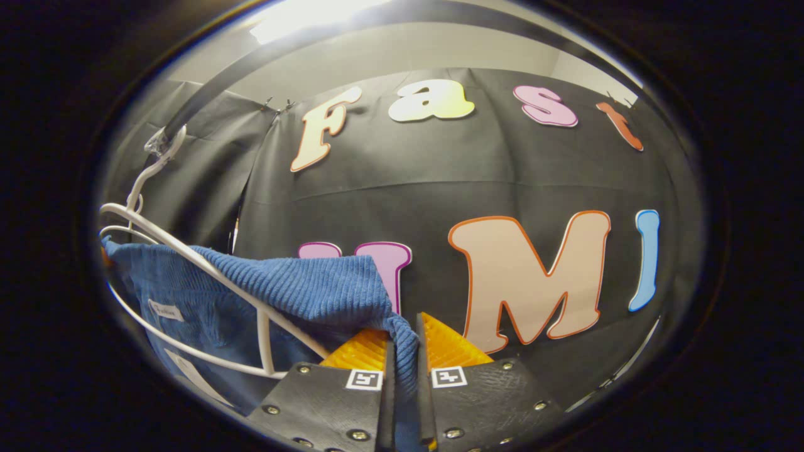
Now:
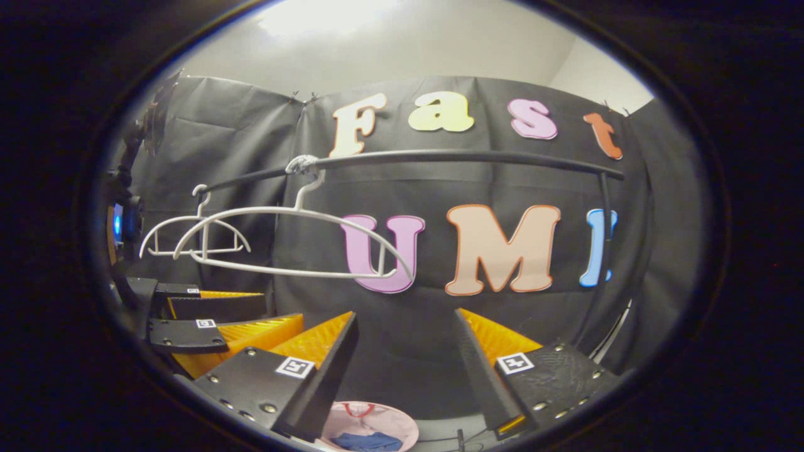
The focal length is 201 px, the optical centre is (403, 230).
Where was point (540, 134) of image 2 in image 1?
[560, 121]
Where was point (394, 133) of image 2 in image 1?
[370, 128]
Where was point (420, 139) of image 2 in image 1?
[403, 131]
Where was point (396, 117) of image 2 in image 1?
[373, 110]
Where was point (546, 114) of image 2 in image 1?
[559, 101]
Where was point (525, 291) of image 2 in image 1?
[565, 336]
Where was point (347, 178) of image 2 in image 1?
[307, 192]
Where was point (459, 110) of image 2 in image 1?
[454, 95]
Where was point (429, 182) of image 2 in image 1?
[417, 188]
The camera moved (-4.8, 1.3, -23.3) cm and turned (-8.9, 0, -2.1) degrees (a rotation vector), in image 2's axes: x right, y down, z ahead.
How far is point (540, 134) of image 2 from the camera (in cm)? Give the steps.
In image 1: (560, 121)
Lens distortion: too large to triangulate
Estimated depth ~ 52.8 cm
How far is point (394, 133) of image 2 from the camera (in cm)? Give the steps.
In image 1: (370, 128)
Lens distortion: too large to triangulate
Estimated depth ~ 66.3 cm
